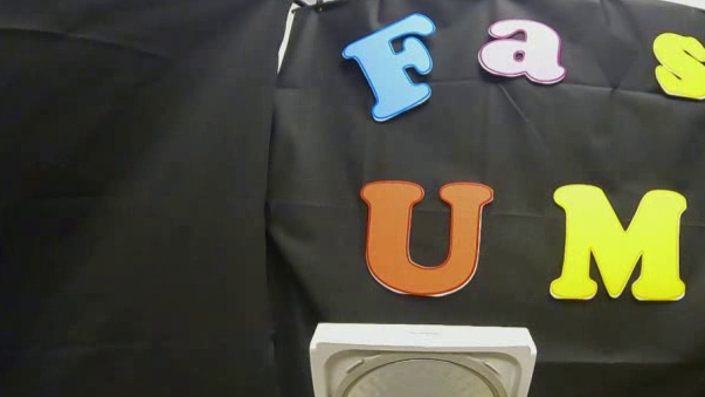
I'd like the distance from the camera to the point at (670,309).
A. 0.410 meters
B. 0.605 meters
B

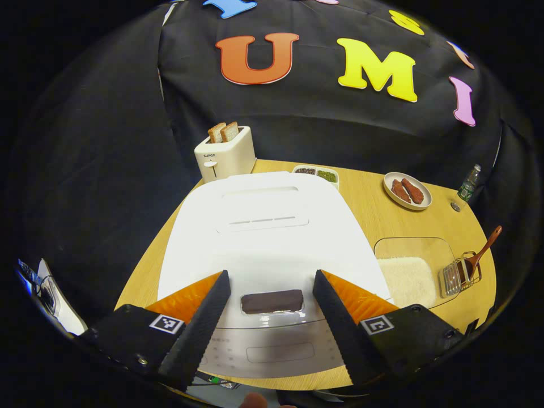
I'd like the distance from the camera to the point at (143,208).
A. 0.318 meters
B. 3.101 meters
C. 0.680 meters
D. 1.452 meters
C

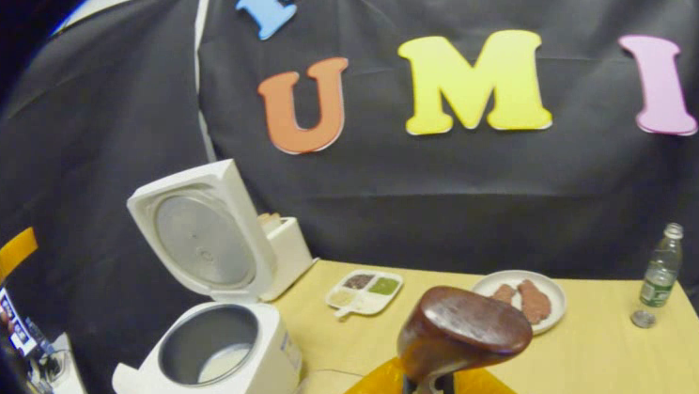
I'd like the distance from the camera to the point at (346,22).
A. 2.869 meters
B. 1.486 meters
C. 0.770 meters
C

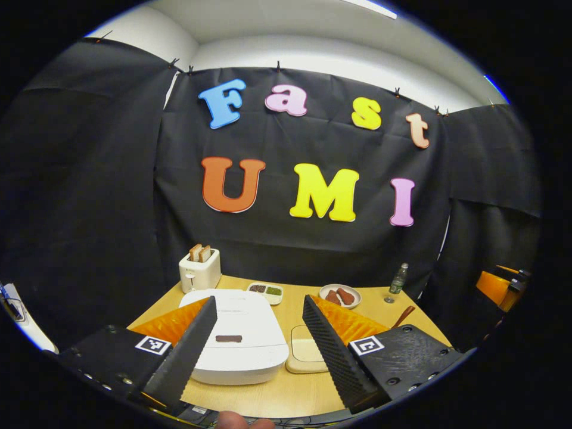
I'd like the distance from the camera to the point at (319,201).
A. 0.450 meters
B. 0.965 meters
B

